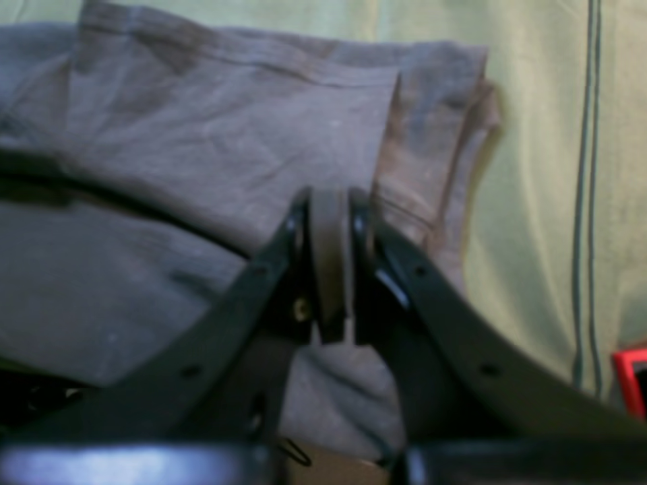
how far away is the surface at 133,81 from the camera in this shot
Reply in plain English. It's about 21.8 centimetres away.
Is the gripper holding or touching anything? The gripper's fingers are over the grey cloth, but it isn't clear whether they are touching it.
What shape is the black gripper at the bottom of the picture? It is wide at the bottom and narrows upward into two upright fingers.
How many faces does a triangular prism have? Five faces
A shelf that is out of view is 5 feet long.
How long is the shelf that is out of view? The shelf is 5 feet long.
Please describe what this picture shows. A black two-fingered gripper is over a crumpled grey cloth item lying on a pale green striped cloth, with part of a red-edged object at the right.
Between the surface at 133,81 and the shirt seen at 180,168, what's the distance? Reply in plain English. ~6.6 centimetres
